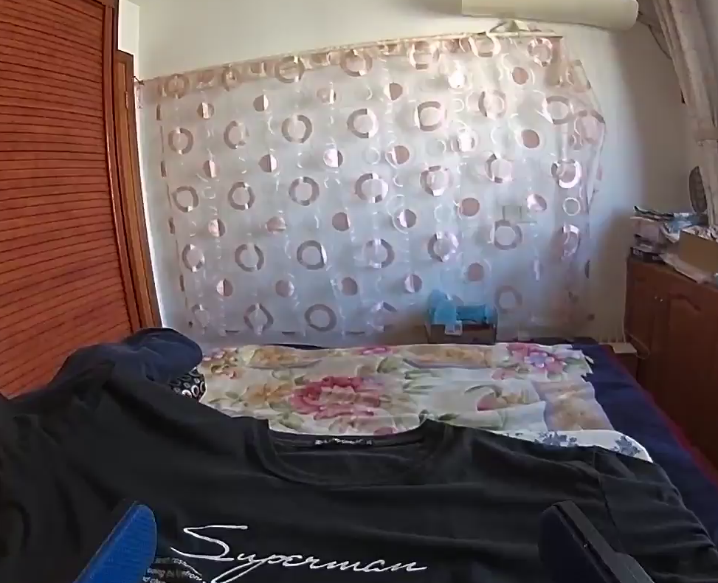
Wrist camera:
How far from the camera would you say the spot at x=163, y=67 is in centimeters? Return JSON. -> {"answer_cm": 210.4}
I'd like to know which is nearer the camera: the spot at x=534, y=477 or the spot at x=644, y=504. Return JSON. -> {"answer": "spot at x=644, y=504"}
in the picture how much farther away the spot at x=178, y=327 is than the spot at x=589, y=156
Report lengths in centimeters. Return JSON. -> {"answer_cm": 41.7}
Measure the straight-line distance from the spot at x=163, y=67 to the spot at x=175, y=385. Report lengths in centimeters. Return JSON. -> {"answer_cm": 226.0}
